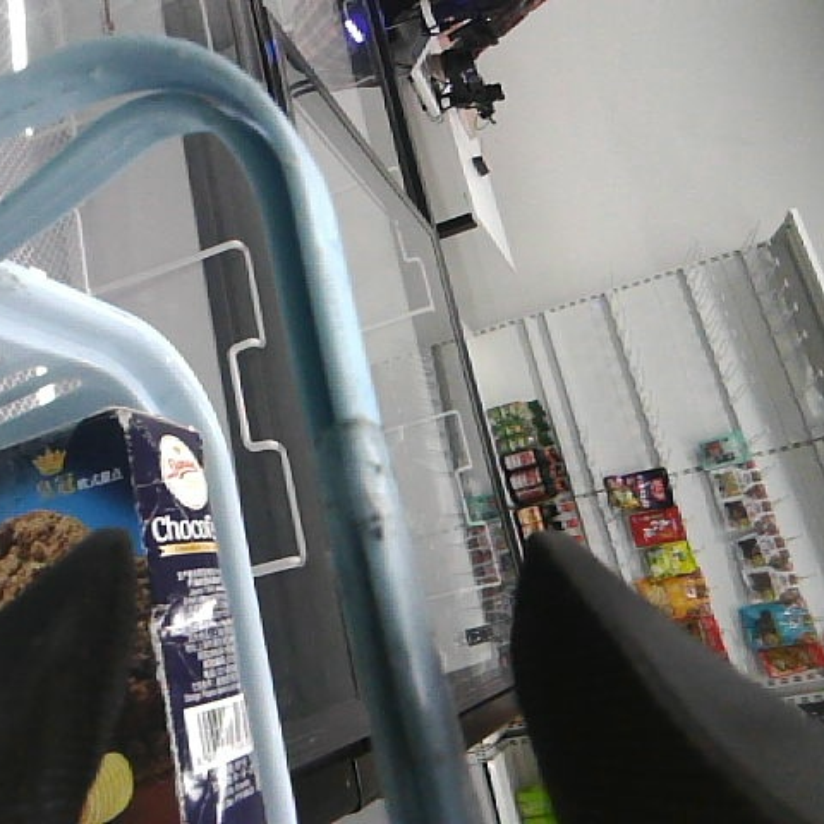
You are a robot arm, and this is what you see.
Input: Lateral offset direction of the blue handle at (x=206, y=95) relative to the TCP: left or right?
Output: Left
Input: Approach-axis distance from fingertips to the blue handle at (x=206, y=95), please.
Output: 31 millimeters
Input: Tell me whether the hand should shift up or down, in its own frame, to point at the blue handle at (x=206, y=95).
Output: Up
